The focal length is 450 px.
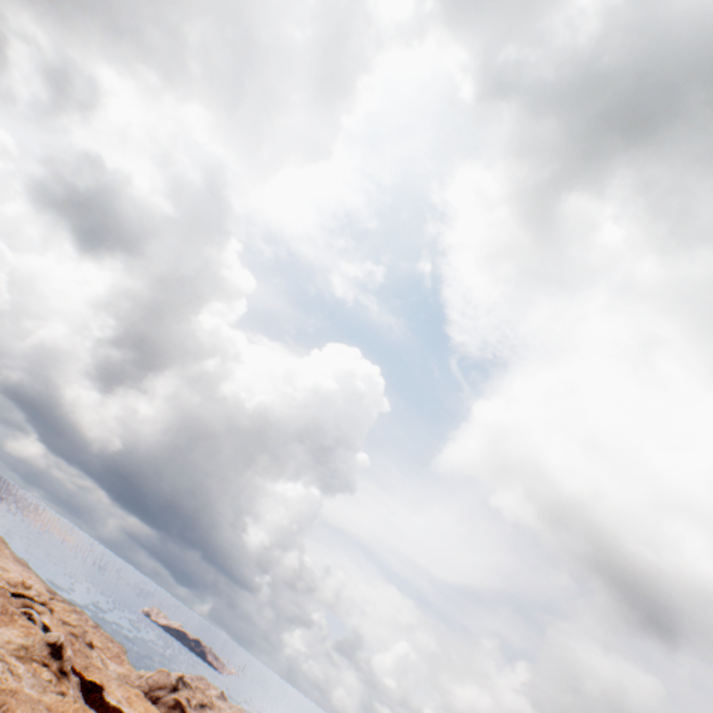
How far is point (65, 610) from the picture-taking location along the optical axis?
255 ft

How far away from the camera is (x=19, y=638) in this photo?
55228 millimetres

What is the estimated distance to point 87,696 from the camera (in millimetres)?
63354

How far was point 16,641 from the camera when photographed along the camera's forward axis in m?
54.0

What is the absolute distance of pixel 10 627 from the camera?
56933mm

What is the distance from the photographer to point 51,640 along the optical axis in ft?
184

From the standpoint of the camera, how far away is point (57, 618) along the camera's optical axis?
6789cm

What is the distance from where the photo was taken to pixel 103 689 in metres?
64.2

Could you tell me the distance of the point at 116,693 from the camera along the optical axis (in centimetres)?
6860

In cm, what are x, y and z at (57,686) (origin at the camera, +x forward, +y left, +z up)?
(5293, 3177, -3532)
